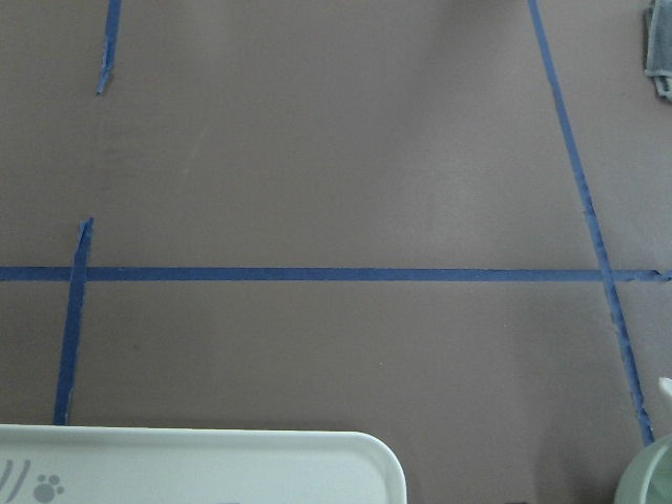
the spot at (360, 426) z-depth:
32.5 centimetres
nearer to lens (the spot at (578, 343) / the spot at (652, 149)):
The spot at (578, 343)
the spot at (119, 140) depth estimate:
36.6 centimetres
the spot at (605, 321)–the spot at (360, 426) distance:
21.2 centimetres
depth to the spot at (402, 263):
37.1 centimetres
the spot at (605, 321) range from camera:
38.3 centimetres
